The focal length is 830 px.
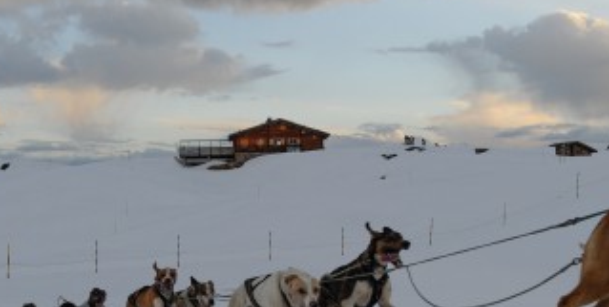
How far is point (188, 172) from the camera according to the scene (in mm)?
65475

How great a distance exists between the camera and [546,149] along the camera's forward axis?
72.9 metres

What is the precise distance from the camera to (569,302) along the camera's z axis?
17.3ft

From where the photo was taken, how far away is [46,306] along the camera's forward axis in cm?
2597

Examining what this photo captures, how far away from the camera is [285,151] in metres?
76.6

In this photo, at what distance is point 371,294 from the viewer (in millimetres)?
10756

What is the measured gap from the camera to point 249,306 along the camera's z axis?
1150cm

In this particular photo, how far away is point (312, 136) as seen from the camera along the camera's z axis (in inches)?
3105

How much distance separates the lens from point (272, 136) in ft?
253
